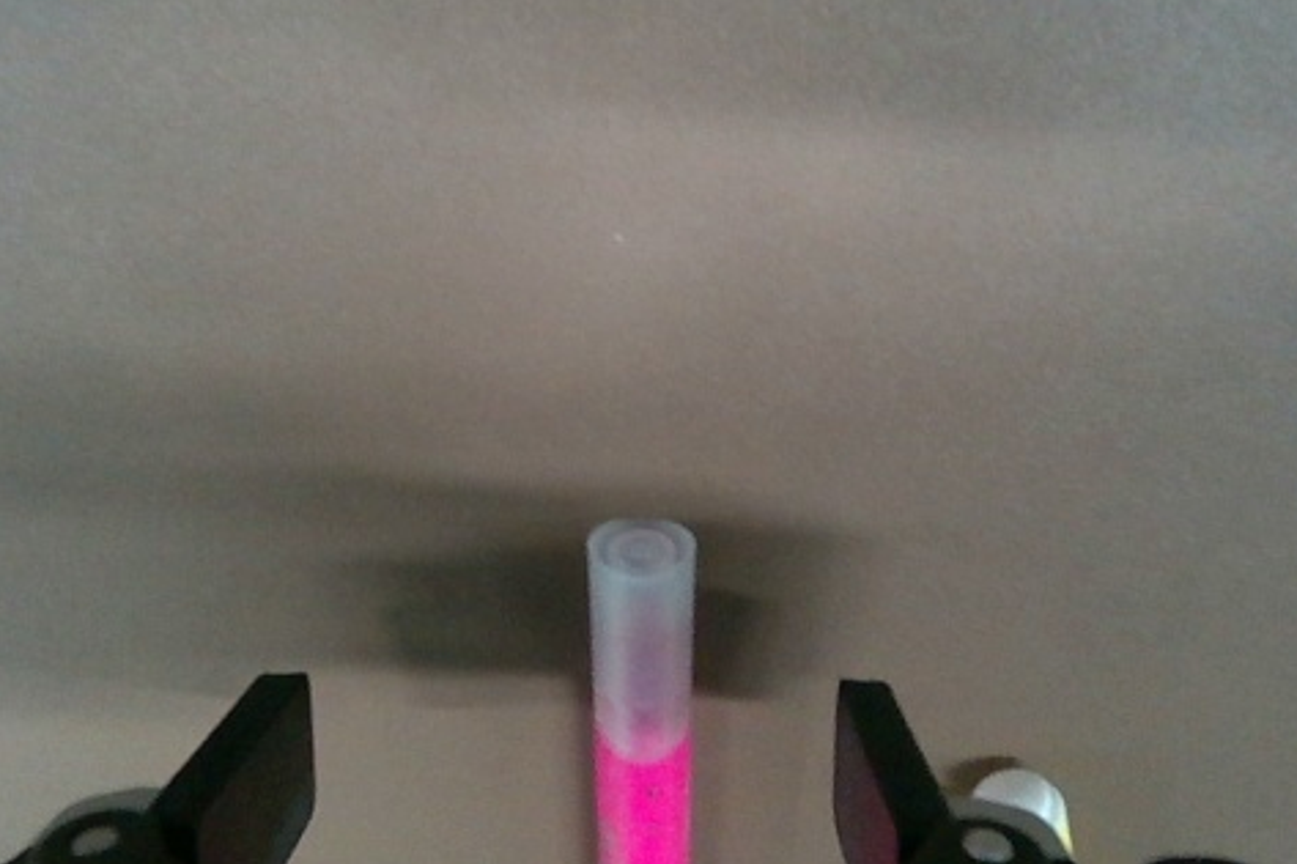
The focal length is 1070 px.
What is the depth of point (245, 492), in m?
0.155
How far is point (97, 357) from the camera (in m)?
0.146
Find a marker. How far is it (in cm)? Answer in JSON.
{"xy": [640, 558], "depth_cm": 15.6}
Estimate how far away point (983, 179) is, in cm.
13.3
